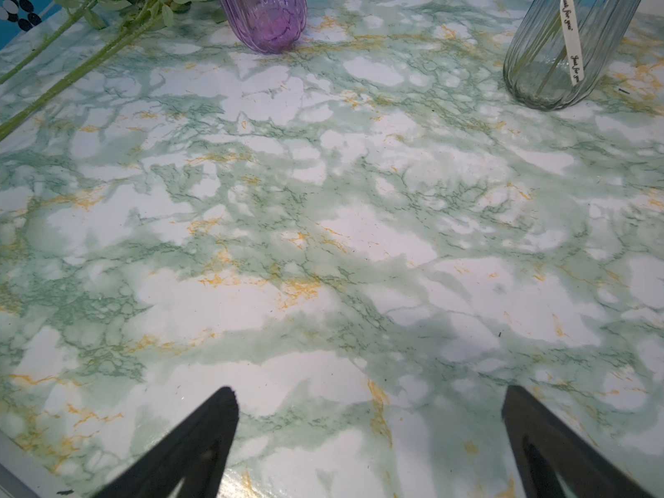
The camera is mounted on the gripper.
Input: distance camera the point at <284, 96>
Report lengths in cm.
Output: Roughly 35.8 centimeters.
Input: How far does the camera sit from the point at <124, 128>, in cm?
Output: Roughly 36.3 centimeters.
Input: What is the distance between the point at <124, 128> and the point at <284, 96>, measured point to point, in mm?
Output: Roughly 194 millimeters.
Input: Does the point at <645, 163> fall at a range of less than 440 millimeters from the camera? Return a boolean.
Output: True
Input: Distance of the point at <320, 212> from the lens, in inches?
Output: Roughly 11.0 inches.
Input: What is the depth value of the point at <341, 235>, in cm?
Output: Roughly 26.7 centimeters.
